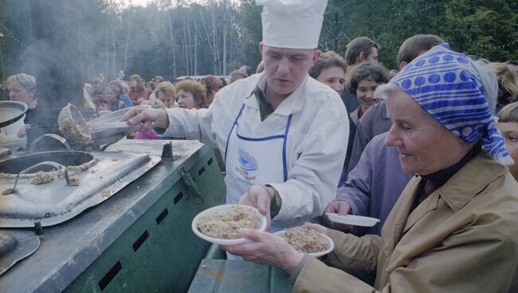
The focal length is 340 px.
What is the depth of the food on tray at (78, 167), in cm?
195.5
